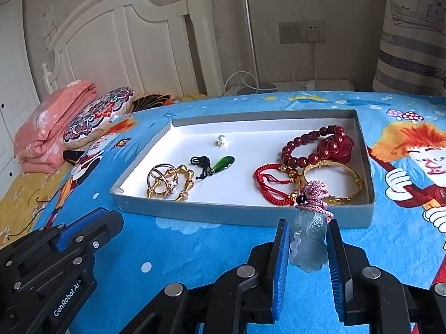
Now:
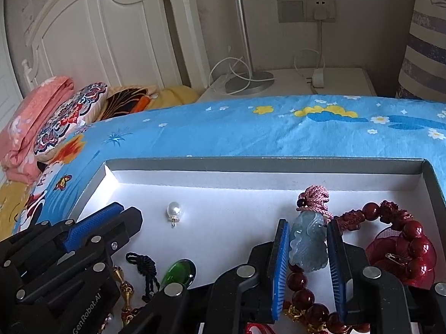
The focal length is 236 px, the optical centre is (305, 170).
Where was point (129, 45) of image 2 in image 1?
[153, 57]
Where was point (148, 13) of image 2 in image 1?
[172, 31]
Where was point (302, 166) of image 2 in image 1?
[291, 115]
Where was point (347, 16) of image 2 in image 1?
[334, 37]
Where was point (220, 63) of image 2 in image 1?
[233, 76]
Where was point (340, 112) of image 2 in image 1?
[317, 99]
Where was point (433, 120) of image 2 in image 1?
[376, 101]
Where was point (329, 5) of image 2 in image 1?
[320, 29]
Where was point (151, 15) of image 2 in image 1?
[175, 33]
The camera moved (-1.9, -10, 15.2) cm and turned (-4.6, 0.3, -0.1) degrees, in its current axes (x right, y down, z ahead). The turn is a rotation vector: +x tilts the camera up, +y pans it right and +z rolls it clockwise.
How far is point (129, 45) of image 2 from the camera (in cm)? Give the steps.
Same point in image 1: (153, 57)
Lens distortion: too large to triangulate
Depth by eye ≈ 61.3 cm
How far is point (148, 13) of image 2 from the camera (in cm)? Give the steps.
Same point in image 1: (172, 31)
Lens distortion: too large to triangulate
Depth by eye ≈ 53.8 cm
